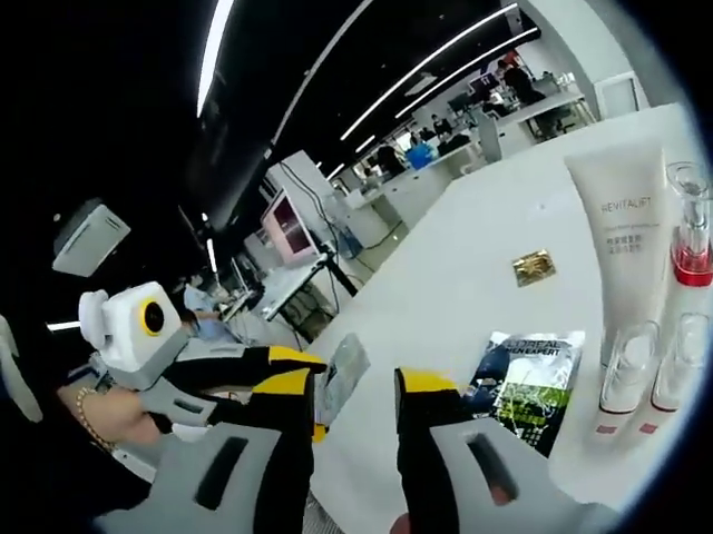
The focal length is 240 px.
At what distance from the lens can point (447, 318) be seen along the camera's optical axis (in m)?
0.334

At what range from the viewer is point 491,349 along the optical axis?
22.5 cm

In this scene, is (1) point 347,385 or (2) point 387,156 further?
(2) point 387,156

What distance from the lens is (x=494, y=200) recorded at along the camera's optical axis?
54.8cm

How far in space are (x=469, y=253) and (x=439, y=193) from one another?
2281 mm

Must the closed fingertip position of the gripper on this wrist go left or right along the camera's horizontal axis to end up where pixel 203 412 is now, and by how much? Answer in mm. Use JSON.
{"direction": "left", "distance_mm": 104}

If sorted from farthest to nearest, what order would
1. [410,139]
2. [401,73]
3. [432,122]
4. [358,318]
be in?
1. [410,139]
2. [432,122]
3. [401,73]
4. [358,318]

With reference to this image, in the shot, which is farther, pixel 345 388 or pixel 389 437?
pixel 389 437

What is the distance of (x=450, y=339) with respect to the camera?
0.962 feet

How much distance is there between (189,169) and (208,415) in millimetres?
1075

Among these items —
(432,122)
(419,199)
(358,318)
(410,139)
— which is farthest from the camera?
(410,139)

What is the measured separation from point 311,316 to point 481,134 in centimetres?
259.9

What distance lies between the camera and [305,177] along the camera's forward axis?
4328 mm

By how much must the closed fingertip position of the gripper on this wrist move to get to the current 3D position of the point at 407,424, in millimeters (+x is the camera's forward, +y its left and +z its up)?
(-60, -8, 1)

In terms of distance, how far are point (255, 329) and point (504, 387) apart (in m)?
1.793

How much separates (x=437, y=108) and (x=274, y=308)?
5.482 metres

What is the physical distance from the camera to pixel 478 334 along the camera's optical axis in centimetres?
26.5

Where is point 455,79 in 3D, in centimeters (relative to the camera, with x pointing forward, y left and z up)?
(353.2, -220.9, 409.6)

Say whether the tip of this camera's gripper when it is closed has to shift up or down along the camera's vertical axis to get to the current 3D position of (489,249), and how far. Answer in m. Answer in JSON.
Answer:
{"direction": "up", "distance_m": 0.090}

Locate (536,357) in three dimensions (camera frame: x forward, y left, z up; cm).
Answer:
(17.1, -18.3, -9.0)

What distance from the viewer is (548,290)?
0.223 m

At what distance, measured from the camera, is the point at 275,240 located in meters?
0.899

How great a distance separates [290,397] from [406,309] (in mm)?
381

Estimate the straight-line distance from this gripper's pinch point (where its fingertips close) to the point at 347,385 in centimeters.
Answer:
2.1

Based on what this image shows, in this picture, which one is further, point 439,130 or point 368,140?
point 368,140

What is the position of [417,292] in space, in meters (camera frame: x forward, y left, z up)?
(0.461, -0.128, -0.048)

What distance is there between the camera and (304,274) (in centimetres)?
67.5
